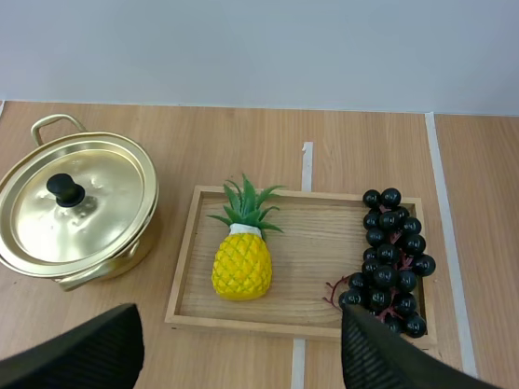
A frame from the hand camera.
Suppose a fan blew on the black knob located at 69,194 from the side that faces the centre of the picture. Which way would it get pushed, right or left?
left
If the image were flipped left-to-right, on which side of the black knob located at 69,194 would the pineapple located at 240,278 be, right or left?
left
